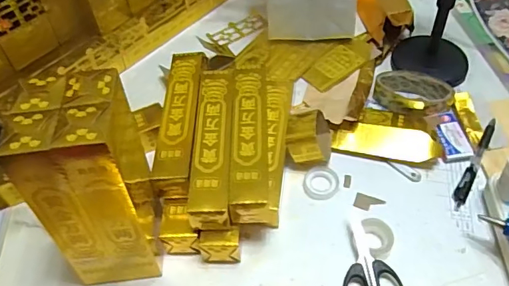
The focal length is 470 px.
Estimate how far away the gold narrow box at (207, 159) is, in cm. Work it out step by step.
Opposite edges: (213, 70), (209, 230)
Real size ≈ 19.0 cm
Size in the image = √((213 − 209)² + (230 − 70)²) = 160 px
Distance = focal length × real size ÷ size in the image = 470 × 19.0 ÷ 160 = 55.8 cm
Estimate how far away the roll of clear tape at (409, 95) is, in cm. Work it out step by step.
Opposite edges: (373, 88), (454, 97)
Real size ≈ 11.3 cm
Size in the image = √((454 − 373)² + (97 − 88)²) = 81 px
Distance = focal length × real size ÷ size in the image = 470 × 11.3 ÷ 81 = 65.6 cm
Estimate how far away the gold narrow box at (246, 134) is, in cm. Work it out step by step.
Opposite edges: (249, 65), (248, 223)
Real size ≈ 18.9 cm
Size in the image = √((249 − 248)² + (223 − 65)²) = 158 px
Distance = focal length × real size ÷ size in the image = 470 × 18.9 ÷ 158 = 56.2 cm
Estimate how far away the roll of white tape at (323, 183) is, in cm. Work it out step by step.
Opposite edges: (302, 183), (339, 183)
Real size ≈ 4.6 cm
Size in the image = 339 − 302 = 37 px
Distance = focal length × real size ÷ size in the image = 470 × 4.6 ÷ 37 = 58.4 cm
